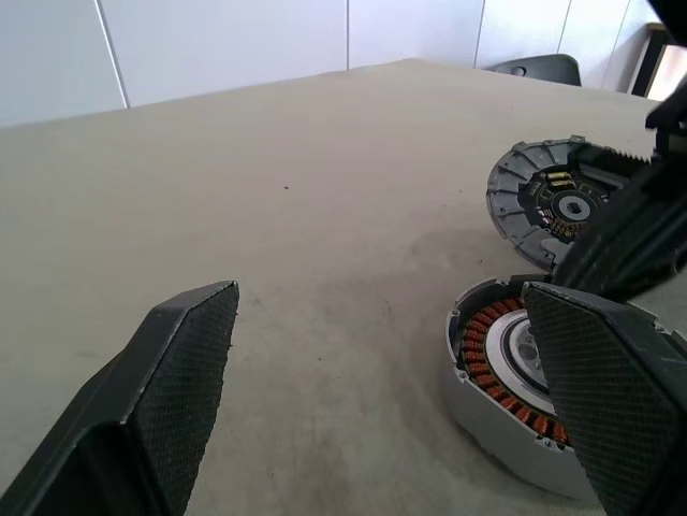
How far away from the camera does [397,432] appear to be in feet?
0.468

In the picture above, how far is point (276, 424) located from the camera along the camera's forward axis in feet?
0.476

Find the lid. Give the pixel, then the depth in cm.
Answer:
(537,199), 19.6 cm

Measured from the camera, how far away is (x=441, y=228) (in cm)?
25.4

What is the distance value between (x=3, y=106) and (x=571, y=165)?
0.506 metres

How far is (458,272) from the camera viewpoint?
21.6 centimetres

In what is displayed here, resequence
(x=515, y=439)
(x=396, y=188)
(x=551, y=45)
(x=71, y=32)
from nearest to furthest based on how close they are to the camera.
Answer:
1. (x=515, y=439)
2. (x=396, y=188)
3. (x=71, y=32)
4. (x=551, y=45)

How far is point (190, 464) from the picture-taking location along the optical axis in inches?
2.88

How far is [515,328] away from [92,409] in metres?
0.133

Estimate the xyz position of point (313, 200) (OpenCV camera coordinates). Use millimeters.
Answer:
(-20, -42, 286)

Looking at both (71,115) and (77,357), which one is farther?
(71,115)

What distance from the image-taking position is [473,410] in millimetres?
130

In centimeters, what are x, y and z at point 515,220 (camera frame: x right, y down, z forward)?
(7.6, -1.9, 18.6)

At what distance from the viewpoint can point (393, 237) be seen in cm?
24.6

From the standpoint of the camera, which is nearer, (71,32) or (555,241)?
(555,241)

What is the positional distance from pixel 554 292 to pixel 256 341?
123mm

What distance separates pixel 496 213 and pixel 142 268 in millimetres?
178

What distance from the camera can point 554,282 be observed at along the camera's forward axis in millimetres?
160
